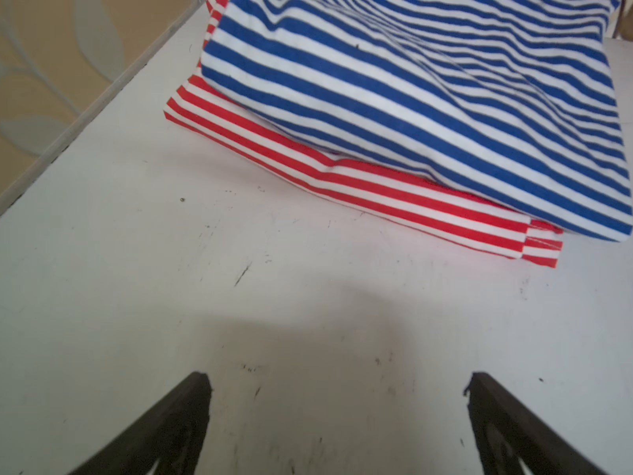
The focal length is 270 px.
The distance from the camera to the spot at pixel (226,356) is 5 inches.
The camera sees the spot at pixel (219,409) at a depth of 5 inches.
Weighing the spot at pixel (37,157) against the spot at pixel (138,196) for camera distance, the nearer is the spot at pixel (138,196).
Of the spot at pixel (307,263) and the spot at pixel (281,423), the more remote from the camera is the spot at pixel (307,263).
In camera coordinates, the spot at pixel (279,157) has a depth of 6 inches.
